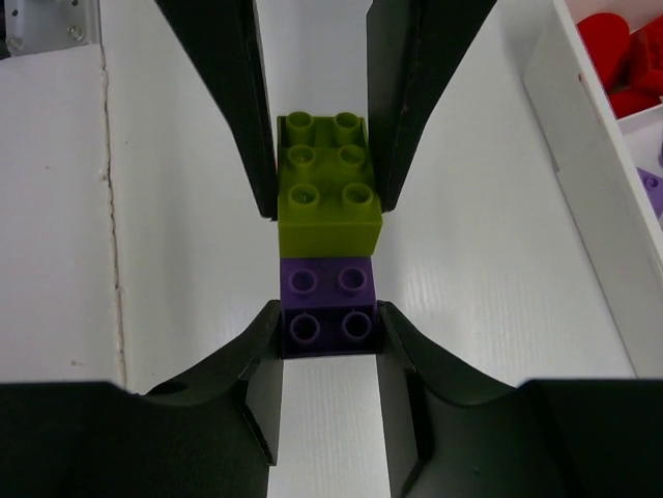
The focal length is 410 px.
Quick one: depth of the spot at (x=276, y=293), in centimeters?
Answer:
about 34.3 cm
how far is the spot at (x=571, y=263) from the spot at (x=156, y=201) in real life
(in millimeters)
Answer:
about 351 mm
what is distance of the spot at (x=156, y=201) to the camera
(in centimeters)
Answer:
about 35.9 cm
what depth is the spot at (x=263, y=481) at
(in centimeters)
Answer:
about 9.7 cm
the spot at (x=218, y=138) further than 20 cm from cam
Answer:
yes
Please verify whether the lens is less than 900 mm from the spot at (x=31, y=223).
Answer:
yes
